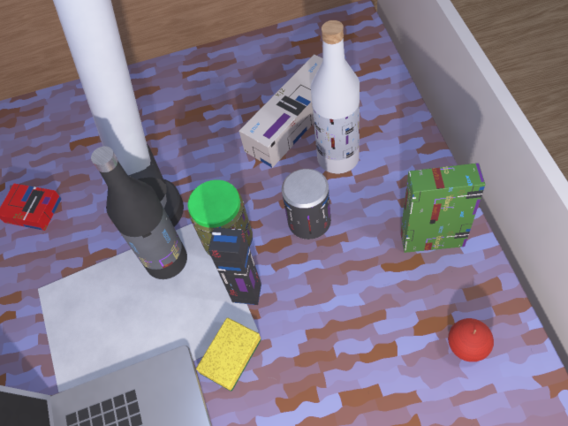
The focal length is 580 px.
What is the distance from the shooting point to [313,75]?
1095 millimetres

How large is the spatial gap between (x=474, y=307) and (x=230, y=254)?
38.7cm

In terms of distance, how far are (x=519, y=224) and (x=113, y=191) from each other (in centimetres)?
61.2

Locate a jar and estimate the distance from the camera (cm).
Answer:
(217, 210), 88.5 cm

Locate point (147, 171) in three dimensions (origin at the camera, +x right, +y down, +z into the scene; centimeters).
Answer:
(-21.6, -6.7, 90.5)

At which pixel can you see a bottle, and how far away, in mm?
(140, 218), 815 mm

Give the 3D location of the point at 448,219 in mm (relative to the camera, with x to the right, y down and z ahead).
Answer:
(241, 10, 872)

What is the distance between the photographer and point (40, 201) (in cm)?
105.2

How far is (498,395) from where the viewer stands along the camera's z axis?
82.8 cm

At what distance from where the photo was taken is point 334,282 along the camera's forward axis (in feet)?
3.089

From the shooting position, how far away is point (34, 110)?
4.003 feet

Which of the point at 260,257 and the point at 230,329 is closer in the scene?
the point at 230,329

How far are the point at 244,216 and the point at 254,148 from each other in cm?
18.6

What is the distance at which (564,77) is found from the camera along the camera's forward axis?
7.087 feet

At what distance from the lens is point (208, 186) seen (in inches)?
35.84

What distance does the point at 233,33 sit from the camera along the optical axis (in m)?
1.264

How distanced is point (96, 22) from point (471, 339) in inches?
25.19

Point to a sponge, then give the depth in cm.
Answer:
(229, 353), 86.9 cm

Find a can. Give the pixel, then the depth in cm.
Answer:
[306,203], 89.4 cm
